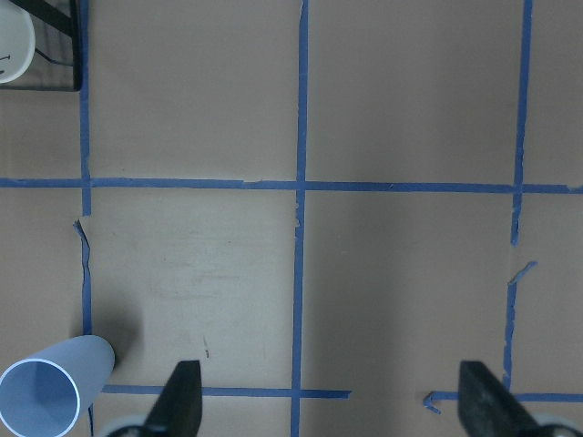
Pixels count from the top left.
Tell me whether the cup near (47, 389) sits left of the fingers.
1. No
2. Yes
2
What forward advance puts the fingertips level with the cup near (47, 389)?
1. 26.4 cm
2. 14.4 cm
1
